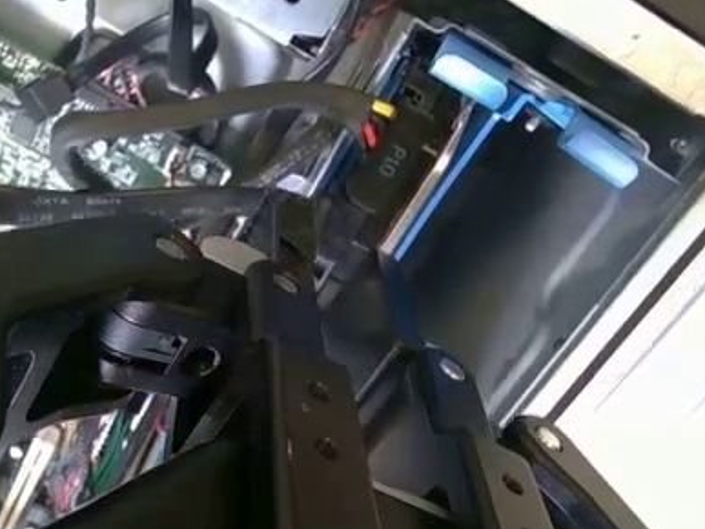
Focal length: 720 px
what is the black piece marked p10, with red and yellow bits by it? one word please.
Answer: connector
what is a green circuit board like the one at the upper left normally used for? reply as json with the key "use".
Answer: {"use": "holding and electrically linking electronic components"}
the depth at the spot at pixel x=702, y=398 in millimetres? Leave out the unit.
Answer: 357
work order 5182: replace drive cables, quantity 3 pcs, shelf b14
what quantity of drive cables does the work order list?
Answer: 3 pcs
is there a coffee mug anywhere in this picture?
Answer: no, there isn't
